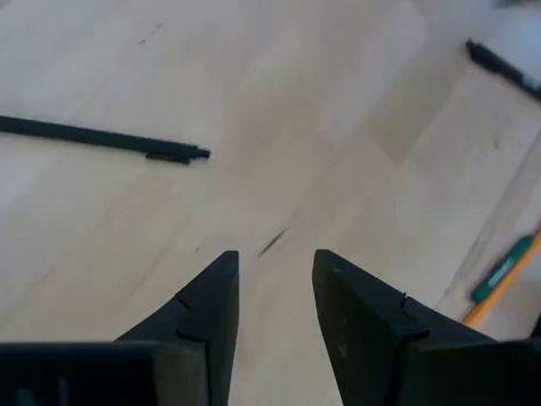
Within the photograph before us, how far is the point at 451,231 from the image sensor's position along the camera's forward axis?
0.317 meters

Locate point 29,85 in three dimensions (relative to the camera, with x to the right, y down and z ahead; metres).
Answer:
(-0.155, -0.076, 0.222)

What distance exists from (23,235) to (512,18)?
0.470 m

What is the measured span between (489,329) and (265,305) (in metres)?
0.200

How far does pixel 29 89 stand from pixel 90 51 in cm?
4.7

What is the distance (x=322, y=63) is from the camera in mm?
299

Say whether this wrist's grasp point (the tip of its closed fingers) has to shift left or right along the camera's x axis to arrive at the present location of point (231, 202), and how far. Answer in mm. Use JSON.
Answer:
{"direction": "left", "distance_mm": 29}

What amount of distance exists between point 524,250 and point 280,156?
237 mm

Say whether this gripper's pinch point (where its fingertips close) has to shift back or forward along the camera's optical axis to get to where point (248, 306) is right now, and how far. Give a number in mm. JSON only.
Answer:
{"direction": "forward", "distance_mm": 140}

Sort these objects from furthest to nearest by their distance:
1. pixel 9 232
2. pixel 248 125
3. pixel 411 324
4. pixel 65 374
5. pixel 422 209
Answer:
pixel 422 209
pixel 248 125
pixel 9 232
pixel 411 324
pixel 65 374

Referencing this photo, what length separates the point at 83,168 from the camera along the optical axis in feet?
0.742

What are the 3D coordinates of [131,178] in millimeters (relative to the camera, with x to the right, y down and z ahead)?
(-93, -16, 235)

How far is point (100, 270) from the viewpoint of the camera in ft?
0.725

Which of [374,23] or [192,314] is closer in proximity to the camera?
[192,314]

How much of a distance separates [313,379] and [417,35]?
302 millimetres

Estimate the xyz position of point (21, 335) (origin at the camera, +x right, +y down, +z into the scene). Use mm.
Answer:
(-147, 78, 201)

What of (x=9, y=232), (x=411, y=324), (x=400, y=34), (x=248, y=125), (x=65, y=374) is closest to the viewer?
(x=65, y=374)

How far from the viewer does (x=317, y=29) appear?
0.989ft

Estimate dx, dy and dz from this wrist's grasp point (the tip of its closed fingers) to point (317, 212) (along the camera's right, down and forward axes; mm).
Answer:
(33, -13, 168)

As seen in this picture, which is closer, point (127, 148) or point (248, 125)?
point (127, 148)

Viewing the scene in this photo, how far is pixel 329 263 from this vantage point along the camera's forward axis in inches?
3.67

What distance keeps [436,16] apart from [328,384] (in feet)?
1.088

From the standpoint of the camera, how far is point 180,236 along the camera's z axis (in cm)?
24.1

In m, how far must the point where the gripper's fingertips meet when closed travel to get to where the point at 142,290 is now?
0.149

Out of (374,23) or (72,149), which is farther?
(374,23)

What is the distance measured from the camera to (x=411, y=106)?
32.2 cm

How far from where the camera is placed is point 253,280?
253 mm
